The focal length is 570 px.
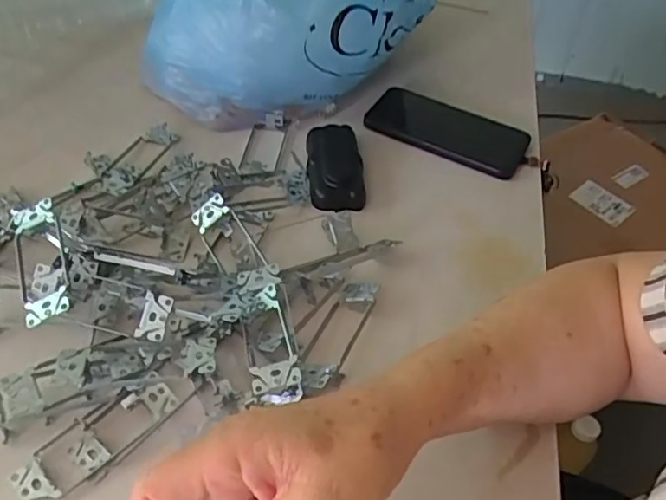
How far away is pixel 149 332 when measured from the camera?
0.410 m

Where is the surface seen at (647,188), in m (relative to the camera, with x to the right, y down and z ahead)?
(0.621, -0.121, 1.124)

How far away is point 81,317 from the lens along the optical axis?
427 mm

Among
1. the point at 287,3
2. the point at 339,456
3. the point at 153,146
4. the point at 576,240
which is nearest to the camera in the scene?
the point at 339,456

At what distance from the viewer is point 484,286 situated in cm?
48.3

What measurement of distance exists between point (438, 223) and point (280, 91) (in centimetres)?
21.3

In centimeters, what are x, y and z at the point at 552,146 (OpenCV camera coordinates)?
(43.6, -20.7, 113.5)

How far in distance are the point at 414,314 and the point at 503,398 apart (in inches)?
5.25

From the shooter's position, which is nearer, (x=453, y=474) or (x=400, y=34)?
(x=453, y=474)

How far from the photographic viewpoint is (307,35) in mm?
533

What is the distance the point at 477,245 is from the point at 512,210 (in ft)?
0.204

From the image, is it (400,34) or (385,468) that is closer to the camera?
(385,468)

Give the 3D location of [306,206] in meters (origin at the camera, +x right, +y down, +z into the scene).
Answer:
(-0.025, -0.040, 0.527)

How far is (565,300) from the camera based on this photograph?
0.369 m

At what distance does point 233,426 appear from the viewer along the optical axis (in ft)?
0.842

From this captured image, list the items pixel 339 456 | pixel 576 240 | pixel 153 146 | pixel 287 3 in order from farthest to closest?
pixel 576 240 → pixel 153 146 → pixel 287 3 → pixel 339 456

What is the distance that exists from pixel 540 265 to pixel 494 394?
210 mm

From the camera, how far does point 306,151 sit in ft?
1.909

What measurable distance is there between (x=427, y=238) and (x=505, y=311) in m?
0.145

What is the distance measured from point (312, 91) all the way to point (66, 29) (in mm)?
258

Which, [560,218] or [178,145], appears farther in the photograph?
[560,218]

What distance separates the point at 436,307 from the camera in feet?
1.532

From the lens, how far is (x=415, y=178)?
556 mm
